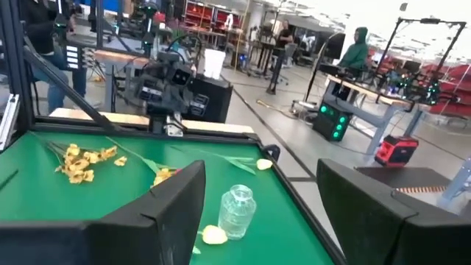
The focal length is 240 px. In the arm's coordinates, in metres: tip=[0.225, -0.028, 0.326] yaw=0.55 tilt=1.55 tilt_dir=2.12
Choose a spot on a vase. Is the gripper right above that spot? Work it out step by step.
Vase: pixel (237, 213)
Spot straight below the gripper: below the picture
Gap right in the picture ~ 0.049 m
Gap up in the picture ~ 0.282 m
Picture right, in the arm's axes = (cos(yaw), sin(yaw)) = (cos(0.55), sin(0.55)) = (0.853, 0.523)
Picture up, in the arm's axes = (-sin(yaw), cos(yaw)) = (-0.523, 0.853)
Move = gap right * picture right + gap up * picture up = 0.049 * (0.853, 0.523) + 0.282 * (-0.523, 0.853) = (-0.106, 0.266) m
New position = tip + move = (0.225, -0.028) + (-0.106, 0.266) = (0.119, 0.238) m
Distance to move = sqrt((-0.106)**2 + 0.266**2) = 0.286 m
Lined up (within 0.02 m)? 0.286 >= 0.02, so no
